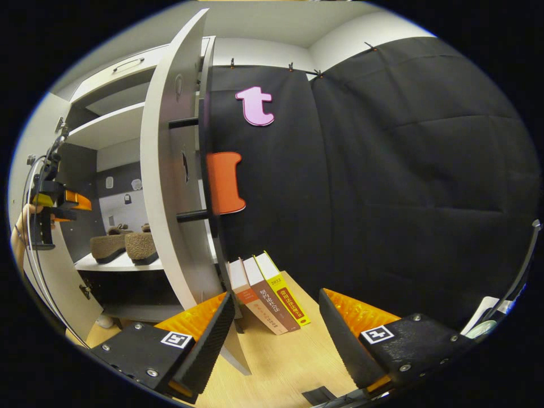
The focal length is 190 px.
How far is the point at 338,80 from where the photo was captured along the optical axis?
0.806 m

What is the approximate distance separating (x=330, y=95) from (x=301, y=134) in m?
0.390

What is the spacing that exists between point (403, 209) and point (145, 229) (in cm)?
96.3

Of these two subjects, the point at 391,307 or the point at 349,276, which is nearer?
the point at 391,307

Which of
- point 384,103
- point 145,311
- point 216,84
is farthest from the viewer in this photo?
point 216,84

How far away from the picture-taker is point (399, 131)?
585mm

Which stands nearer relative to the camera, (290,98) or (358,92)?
(358,92)

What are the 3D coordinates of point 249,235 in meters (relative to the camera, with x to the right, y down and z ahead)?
(-0.111, 0.173, 0.858)

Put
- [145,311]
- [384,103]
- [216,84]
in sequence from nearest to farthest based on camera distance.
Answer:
[145,311] < [384,103] < [216,84]

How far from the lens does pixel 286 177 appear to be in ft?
2.950

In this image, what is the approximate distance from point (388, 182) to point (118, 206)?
3.808 feet

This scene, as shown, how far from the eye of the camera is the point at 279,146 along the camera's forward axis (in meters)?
0.881

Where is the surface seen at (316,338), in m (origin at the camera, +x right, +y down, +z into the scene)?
(0.147, 0.498, 0.426)

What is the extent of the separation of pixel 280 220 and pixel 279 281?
1.596ft

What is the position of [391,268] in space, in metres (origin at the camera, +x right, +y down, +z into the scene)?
(0.573, 0.348, 0.678)

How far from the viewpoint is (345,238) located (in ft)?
3.048

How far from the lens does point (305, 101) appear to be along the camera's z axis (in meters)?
0.922

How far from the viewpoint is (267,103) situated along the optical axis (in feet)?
2.856

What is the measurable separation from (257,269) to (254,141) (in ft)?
2.217

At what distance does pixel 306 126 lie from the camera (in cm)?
92.3

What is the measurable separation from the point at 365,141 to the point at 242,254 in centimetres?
88.4

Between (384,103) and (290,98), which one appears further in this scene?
(290,98)

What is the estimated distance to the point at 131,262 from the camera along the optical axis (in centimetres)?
35.7
